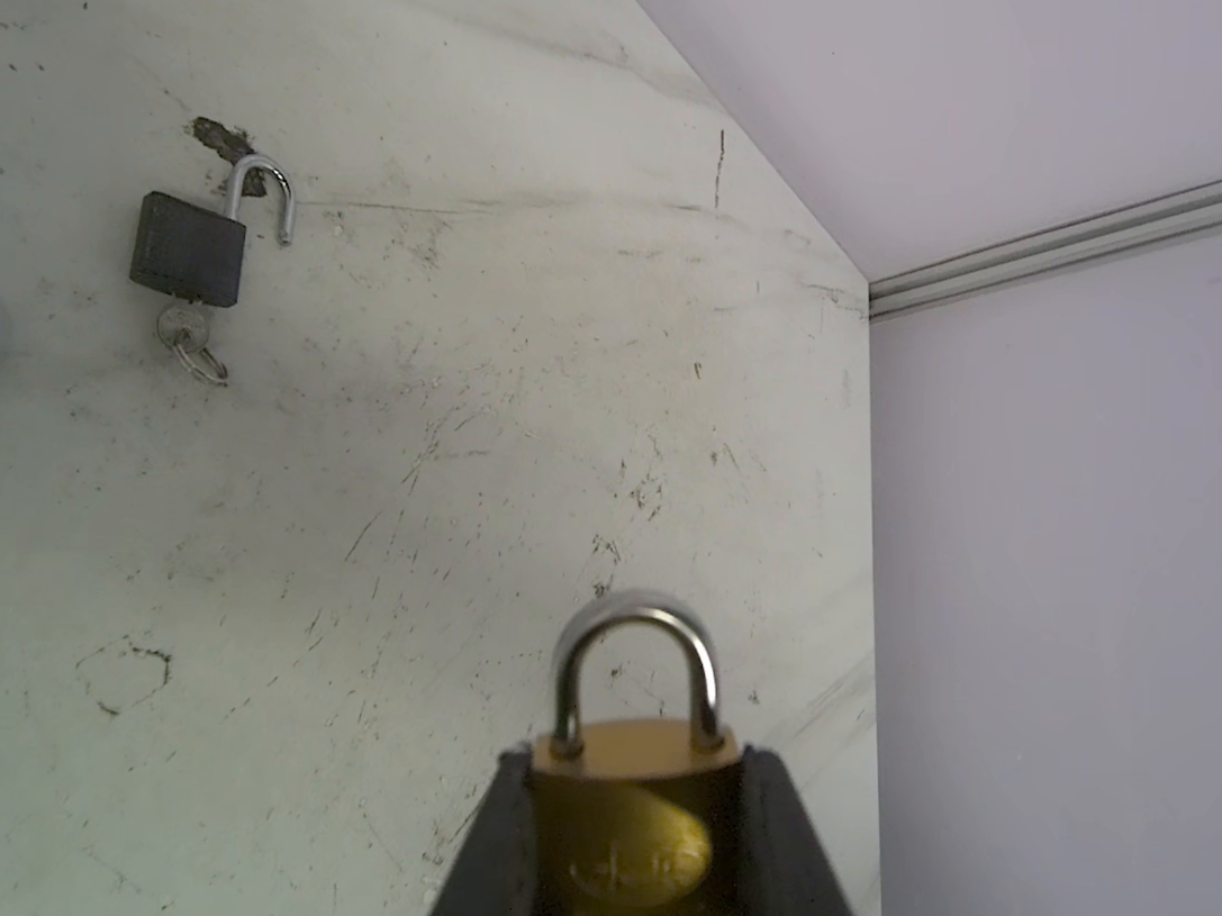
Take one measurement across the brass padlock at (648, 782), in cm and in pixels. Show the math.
Actual span ~ 2.3 cm
Edges: (531, 780), (739, 785)
Span in the image = sqrt((739 - 531)**2 + (785 - 780)**2) = 208 px
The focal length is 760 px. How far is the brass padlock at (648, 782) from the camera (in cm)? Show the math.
Depth = focal length * actual span / span in the image = 760 * 2.3 / 208 = 8.4 cm
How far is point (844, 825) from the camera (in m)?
0.55
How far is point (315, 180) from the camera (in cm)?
31.0
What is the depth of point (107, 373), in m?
0.24
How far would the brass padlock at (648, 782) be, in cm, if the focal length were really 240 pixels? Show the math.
Depth = focal length * actual span / span in the image = 240 * 2.3 / 208 = 2.7 cm
